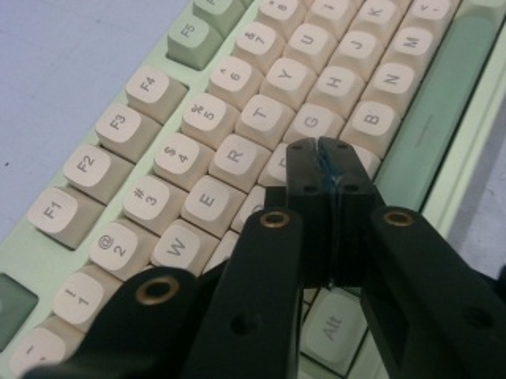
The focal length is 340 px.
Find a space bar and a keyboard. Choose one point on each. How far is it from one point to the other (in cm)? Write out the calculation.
Space bar: at (407, 172), depth ~ 11.4 cm
Keyboard: at (381, 75), depth ~ 12.8 cm
Offset across the image ~ 3.8 cm
Depth offset = 12.8 - 11.4 = 1.4 cm
Total distance = sqrt(offset across the image**2 + depth offset**2) = sqrt(3.8**2 + 1.4**2) = 4.0 cm
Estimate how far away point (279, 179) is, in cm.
11.7
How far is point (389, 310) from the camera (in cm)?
7.6
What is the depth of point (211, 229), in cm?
11.7
